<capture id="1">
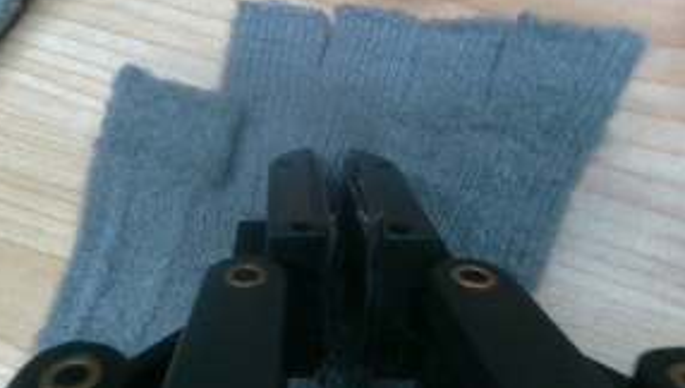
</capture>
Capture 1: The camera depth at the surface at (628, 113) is 134 mm.
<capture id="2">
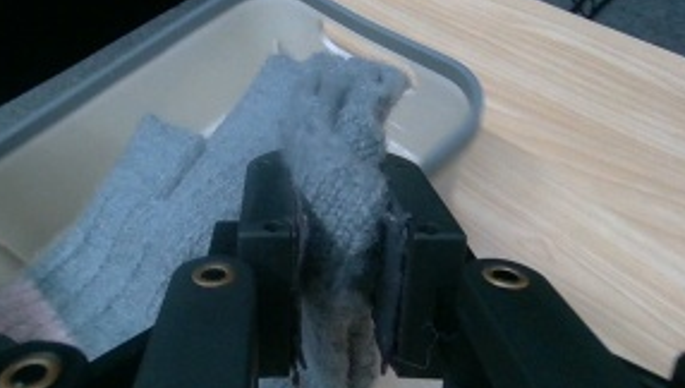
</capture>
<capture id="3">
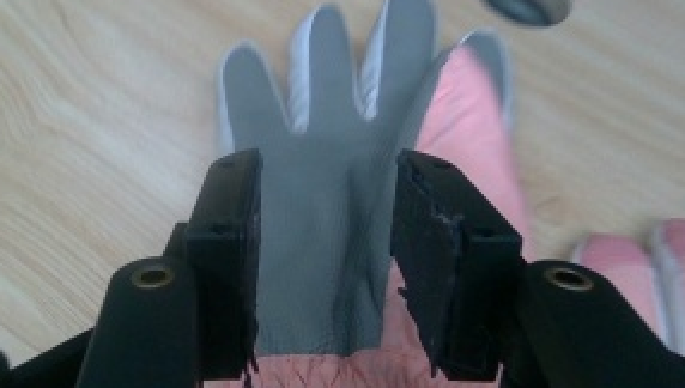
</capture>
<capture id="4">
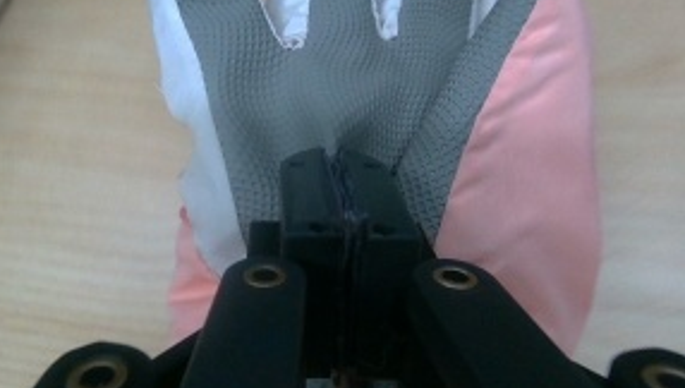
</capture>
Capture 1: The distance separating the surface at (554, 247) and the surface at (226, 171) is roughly 74 mm.
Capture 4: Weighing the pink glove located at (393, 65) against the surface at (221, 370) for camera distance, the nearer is the surface at (221, 370).
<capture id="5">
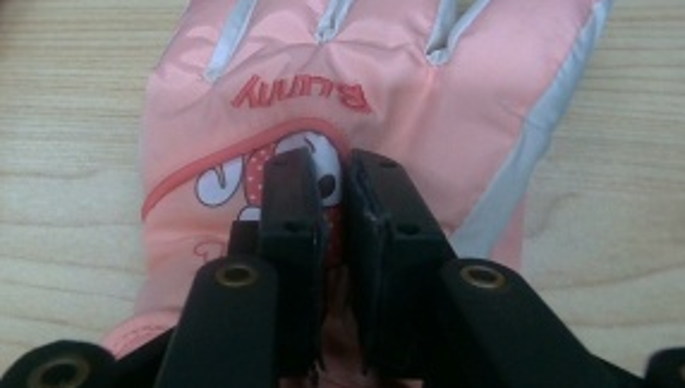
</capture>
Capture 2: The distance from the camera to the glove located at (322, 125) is 103 mm.
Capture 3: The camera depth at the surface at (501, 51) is 211 mm.
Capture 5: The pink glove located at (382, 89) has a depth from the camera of 118 mm.
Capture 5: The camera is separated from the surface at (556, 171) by 157 mm.
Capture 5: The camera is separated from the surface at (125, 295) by 132 mm.
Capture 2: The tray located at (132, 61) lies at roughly 312 mm from the camera.
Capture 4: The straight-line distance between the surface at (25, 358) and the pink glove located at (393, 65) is 173 mm.
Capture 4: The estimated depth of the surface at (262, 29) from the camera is 134 mm.
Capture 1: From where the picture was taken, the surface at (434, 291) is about 68 mm away.
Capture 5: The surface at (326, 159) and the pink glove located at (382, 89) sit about 21 mm from each other.
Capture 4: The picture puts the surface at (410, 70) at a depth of 144 mm.
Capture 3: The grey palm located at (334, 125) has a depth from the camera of 189 mm.
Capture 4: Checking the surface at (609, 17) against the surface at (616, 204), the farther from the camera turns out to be the surface at (609, 17).
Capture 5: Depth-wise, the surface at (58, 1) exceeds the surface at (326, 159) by 60 mm.
